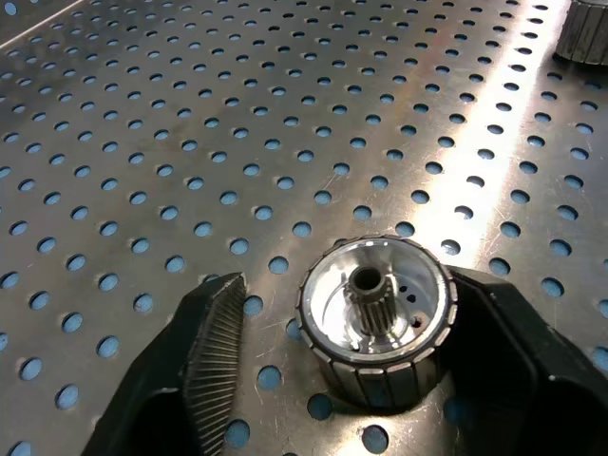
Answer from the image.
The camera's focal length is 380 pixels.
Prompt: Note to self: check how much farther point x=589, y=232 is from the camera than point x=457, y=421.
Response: Around 26mm

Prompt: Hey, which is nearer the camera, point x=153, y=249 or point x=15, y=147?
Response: Point x=153, y=249

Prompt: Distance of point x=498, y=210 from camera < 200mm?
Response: Yes

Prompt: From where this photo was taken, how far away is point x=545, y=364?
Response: Around 61mm

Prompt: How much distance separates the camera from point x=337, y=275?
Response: Around 92mm

